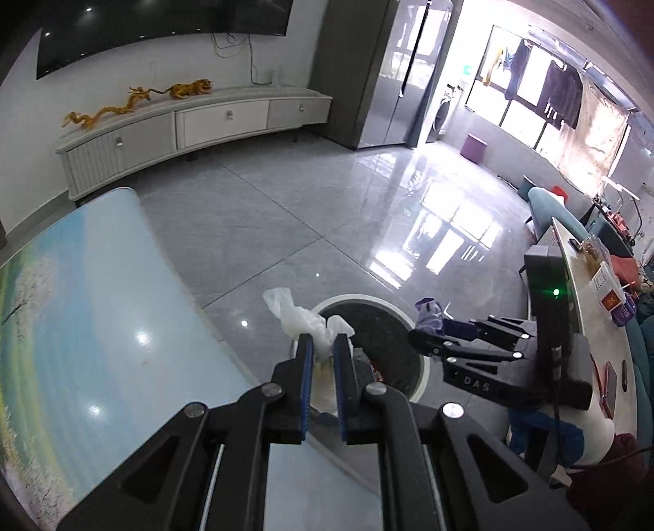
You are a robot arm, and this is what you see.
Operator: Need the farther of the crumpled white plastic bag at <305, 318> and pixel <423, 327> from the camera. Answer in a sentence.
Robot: When the crumpled white plastic bag at <305, 318> and pixel <423, 327> are compared by camera distance, the farther is pixel <423, 327>.
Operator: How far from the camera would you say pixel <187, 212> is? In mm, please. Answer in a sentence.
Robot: The distance from the camera to pixel <187, 212> is 949 millimetres.
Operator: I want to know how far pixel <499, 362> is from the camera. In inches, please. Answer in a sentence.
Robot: Pixel <499, 362> has a depth from the camera of 5.7 inches.
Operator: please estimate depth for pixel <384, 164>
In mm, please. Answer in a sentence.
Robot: Pixel <384, 164> is at a depth of 1745 millimetres.
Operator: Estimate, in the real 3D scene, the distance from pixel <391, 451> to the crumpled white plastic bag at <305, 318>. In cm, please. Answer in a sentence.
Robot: Measured point to point, pixel <391, 451> and the crumpled white plastic bag at <305, 318> are 9.7 centimetres apart.
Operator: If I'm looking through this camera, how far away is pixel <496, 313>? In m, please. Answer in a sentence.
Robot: Looking through the camera, pixel <496, 313> is about 0.946 metres away.
